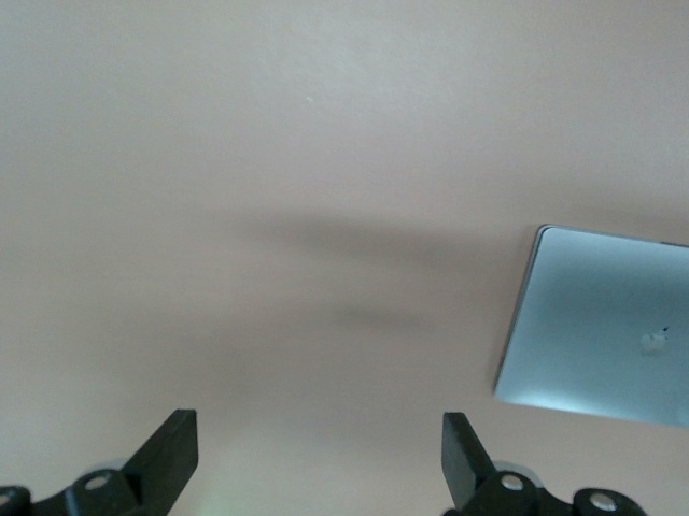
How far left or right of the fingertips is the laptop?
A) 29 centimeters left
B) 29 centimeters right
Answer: B)
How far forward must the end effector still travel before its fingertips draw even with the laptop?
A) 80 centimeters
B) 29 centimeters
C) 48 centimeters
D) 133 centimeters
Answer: B)
